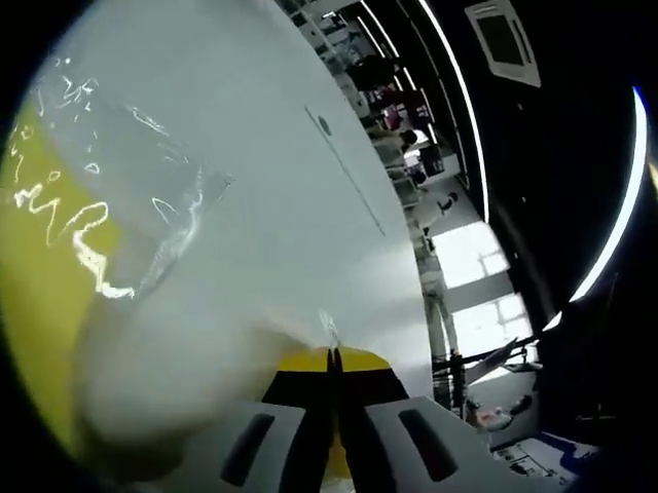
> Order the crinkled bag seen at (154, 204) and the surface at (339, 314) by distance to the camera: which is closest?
Looking at the crinkled bag seen at (154, 204) and the surface at (339, 314), the camera sits closer to the crinkled bag seen at (154, 204).
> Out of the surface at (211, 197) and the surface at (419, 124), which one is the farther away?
Depth comparison of the surface at (211, 197) and the surface at (419, 124): the farther is the surface at (419, 124).
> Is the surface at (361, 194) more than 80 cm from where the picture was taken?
no
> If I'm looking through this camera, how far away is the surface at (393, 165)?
Along the camera's viewing axis, the surface at (393, 165) is 247 cm out.
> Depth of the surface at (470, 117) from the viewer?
The surface at (470, 117) appears at a camera distance of 294 cm.
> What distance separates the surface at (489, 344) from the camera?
In this image, the depth of the surface at (489, 344) is roughly 324 cm.
